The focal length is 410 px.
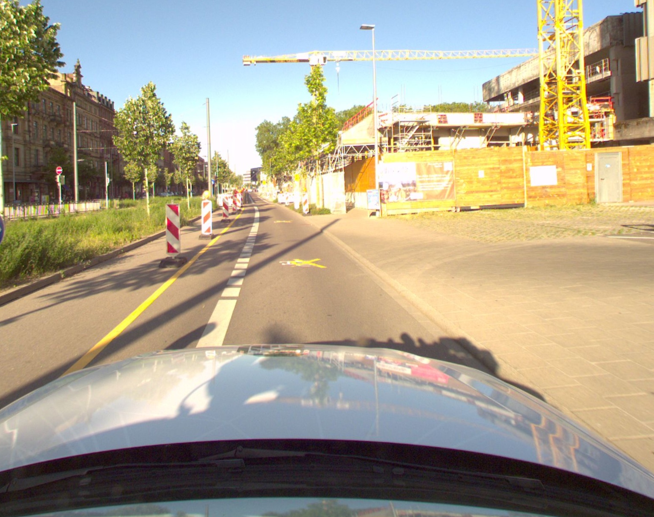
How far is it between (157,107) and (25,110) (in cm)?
966

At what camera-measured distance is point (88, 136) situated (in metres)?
66.6

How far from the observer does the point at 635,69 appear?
128ft

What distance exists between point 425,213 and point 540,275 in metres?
11.6

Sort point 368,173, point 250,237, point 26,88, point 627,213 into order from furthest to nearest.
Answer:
point 368,173, point 627,213, point 250,237, point 26,88

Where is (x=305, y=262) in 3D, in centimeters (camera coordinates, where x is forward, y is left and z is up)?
(859, 49, -6)

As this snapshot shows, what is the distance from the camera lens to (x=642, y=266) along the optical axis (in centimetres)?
688

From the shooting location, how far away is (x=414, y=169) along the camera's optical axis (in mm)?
18681

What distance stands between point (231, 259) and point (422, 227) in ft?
23.8

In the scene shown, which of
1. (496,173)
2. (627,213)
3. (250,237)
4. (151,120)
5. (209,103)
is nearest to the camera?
(250,237)

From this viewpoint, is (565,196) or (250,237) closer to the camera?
(250,237)

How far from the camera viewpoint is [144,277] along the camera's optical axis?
6907 millimetres

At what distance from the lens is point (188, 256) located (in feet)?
29.6

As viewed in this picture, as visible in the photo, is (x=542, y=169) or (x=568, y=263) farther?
(x=542, y=169)

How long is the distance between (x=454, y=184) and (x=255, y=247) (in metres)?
11.4

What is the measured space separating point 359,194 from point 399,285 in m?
21.2

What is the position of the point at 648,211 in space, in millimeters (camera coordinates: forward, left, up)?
(15477, -10507, 1713)

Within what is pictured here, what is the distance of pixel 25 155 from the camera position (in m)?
46.6

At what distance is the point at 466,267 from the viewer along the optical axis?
750cm

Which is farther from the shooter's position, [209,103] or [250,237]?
[209,103]

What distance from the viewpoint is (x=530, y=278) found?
6524 millimetres

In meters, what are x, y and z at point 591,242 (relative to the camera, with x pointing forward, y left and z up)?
(9.43, -5.29, 0.42)

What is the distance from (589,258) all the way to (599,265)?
0.58 meters
